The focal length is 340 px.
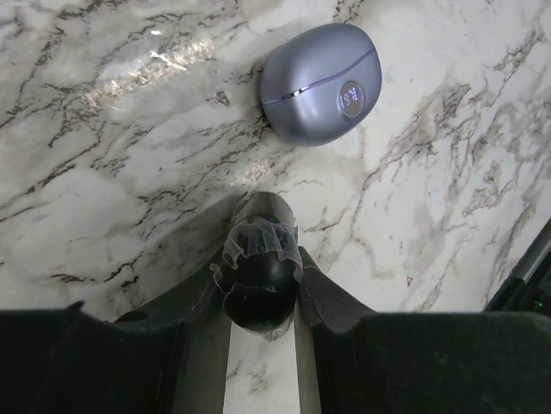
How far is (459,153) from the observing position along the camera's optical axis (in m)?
0.258

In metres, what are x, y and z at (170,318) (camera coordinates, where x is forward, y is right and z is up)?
(0.072, -0.023, -0.023)

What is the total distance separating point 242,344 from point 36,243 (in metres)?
0.100

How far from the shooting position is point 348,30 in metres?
0.145

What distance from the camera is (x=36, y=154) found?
0.109 m

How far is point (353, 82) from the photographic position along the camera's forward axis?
0.482 ft

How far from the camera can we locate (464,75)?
0.812ft

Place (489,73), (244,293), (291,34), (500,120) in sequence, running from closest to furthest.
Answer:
1. (244,293)
2. (291,34)
3. (489,73)
4. (500,120)

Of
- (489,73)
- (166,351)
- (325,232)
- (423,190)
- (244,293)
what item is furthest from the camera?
(489,73)

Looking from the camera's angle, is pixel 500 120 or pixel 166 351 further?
pixel 500 120

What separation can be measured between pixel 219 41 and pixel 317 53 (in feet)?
0.134

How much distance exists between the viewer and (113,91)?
0.119m

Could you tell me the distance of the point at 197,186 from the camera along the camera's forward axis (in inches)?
5.58

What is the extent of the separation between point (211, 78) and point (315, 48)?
4.4 centimetres

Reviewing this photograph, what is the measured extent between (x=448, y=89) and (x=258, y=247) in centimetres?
20.9

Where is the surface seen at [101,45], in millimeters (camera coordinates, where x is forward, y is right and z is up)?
(115, -61, 57)

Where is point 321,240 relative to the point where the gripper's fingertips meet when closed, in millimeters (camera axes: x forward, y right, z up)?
(38, 31, 3)

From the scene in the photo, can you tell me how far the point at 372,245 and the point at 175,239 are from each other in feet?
0.414

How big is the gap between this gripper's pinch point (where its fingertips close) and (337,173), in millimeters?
67

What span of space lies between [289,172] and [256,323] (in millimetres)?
87

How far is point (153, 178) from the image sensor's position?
13.1 centimetres

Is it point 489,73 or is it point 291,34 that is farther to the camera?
point 489,73

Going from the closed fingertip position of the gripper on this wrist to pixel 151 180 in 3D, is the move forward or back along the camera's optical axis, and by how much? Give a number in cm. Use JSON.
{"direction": "back", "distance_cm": 1.8}

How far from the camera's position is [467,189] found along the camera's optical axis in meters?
0.273

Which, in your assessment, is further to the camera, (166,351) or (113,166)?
(113,166)

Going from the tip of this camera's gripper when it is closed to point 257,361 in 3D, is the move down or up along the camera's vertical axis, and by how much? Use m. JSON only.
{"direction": "down", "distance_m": 0.059}

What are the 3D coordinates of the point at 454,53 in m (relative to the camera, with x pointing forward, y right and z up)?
(0.236, 0.125, 0.111)
